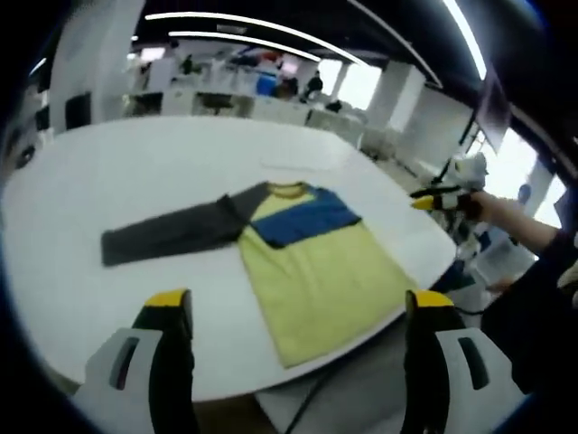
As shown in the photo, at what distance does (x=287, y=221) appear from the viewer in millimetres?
450

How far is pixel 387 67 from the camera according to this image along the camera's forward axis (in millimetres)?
3273

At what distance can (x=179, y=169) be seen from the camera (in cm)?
47.5

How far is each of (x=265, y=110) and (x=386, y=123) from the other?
2.967 meters

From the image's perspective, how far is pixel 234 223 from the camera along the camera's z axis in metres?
0.390

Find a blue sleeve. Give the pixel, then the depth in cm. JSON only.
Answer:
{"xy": [302, 219], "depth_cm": 47.1}

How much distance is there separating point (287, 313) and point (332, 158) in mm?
772

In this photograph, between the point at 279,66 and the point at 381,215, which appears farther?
the point at 279,66

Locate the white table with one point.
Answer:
(108, 163)

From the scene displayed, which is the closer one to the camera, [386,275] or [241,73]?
[386,275]

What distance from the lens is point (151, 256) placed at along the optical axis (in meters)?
0.263

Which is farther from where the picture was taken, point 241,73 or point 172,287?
point 241,73

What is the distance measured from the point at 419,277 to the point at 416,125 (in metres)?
5.217

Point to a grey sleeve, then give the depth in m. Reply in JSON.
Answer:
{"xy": [171, 234], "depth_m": 0.313}

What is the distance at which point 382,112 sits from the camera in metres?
3.759

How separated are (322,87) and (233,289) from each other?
5.056m

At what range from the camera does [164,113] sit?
164.3 centimetres

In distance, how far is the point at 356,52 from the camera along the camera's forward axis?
12.991ft

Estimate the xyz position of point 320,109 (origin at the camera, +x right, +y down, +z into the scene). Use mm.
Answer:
(341, -1499, 2547)

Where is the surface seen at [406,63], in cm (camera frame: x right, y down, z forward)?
(249.0, -334.9, 283.5)
